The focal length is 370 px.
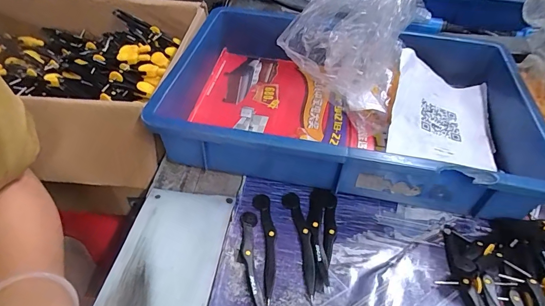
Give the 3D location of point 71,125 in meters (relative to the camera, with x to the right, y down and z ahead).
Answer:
(-0.238, -0.032, 0.428)

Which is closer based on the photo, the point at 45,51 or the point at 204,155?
the point at 204,155

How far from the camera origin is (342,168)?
37.1cm

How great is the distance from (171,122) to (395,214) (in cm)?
26.0

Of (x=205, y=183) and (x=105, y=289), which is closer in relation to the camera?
(x=105, y=289)

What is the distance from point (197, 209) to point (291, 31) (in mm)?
277

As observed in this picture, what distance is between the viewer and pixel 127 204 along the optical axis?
0.56 metres

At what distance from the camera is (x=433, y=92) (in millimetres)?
517

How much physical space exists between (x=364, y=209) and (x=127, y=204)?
35.8cm

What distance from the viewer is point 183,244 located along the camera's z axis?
1.161 feet

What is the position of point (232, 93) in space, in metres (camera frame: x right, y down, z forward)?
(-0.060, -0.088, 0.536)

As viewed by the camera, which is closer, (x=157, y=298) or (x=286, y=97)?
(x=157, y=298)

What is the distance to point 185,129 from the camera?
1.210ft

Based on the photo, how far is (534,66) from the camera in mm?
483

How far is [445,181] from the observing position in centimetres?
36.5

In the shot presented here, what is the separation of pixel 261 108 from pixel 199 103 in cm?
8.7

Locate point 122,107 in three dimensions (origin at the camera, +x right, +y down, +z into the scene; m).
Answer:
(-0.168, -0.051, 0.406)

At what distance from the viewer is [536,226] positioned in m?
0.38

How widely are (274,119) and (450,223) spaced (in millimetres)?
251

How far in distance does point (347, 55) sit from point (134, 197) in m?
0.37

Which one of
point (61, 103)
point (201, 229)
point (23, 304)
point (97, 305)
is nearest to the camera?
point (23, 304)

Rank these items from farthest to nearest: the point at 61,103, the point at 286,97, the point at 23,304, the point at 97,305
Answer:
1. the point at 286,97
2. the point at 61,103
3. the point at 97,305
4. the point at 23,304

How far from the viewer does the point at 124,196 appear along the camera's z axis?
1.770 ft
